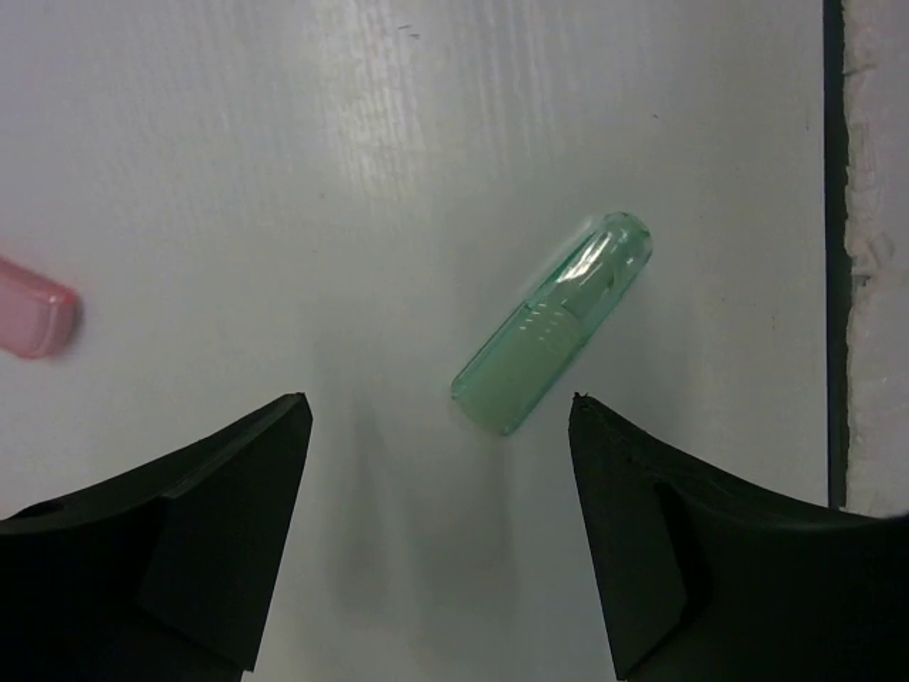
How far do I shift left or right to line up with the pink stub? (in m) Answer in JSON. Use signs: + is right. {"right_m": -0.129}
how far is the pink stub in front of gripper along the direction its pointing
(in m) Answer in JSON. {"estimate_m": 0.042}
